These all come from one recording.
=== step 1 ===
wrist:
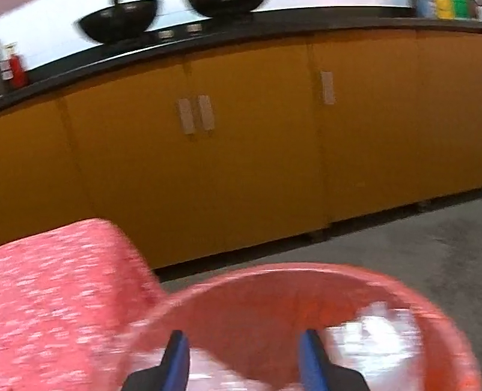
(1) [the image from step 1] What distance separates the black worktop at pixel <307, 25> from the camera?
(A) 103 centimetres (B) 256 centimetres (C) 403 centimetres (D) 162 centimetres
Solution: A
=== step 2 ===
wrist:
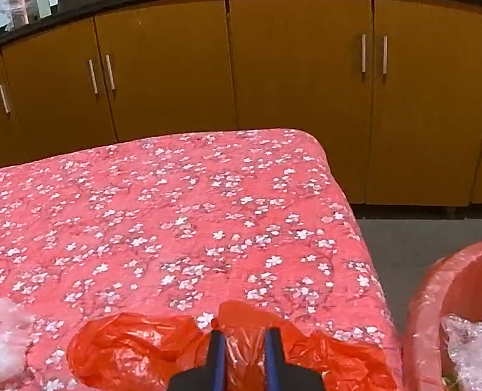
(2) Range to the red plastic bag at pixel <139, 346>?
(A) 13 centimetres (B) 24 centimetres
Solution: A
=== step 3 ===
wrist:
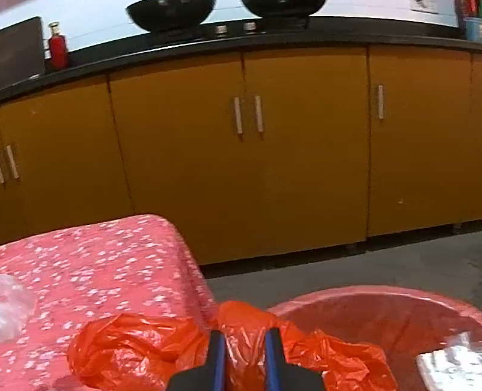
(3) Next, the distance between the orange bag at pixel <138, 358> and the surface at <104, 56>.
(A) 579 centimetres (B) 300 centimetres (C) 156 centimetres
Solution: C
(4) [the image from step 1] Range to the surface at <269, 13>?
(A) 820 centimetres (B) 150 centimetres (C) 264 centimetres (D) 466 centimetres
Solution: B
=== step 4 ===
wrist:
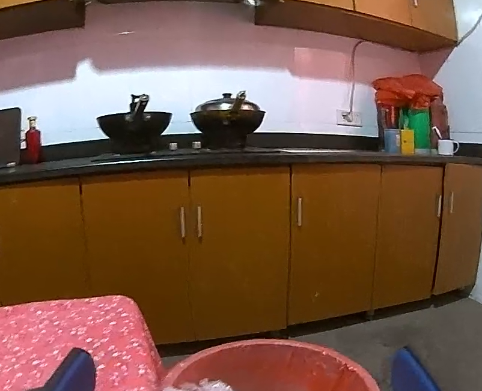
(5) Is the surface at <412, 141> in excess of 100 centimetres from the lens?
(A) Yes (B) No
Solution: A
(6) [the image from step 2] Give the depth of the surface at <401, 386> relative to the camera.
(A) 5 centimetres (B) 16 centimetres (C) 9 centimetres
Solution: B
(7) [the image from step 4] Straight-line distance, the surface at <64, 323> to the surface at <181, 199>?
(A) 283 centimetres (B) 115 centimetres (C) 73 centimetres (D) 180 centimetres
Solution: C
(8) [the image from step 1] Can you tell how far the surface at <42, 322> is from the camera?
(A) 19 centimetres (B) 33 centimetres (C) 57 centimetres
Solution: B
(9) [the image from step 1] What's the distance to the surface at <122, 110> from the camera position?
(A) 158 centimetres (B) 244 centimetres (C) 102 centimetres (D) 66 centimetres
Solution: C
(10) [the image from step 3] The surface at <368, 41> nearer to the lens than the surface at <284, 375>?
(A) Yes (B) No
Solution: B
